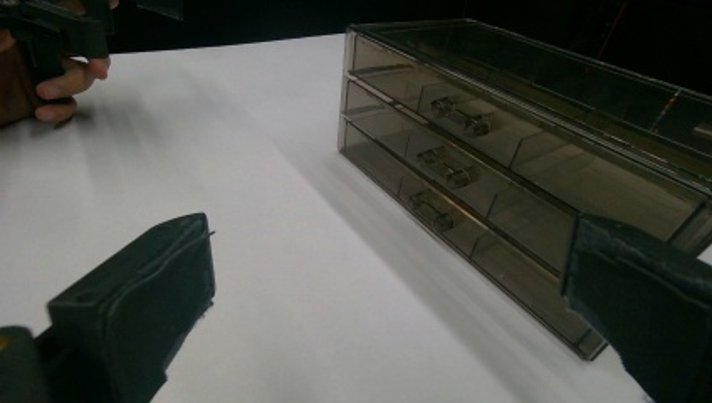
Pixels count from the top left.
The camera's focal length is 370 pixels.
**How far is pixel 237,183 from where the picture was taken, in m? Number only.**
0.274

**Which of pixel 511,177 and the drawer fronts seen at 454,168 is the camera farther from?**
drawer fronts seen at 454,168

**Please verify whether the lens is less than 0.4 m from pixel 158,151. True or false?**
true

**Tell me the distance between the camera and pixel 665,210. I need it in m. Number only.**
0.138

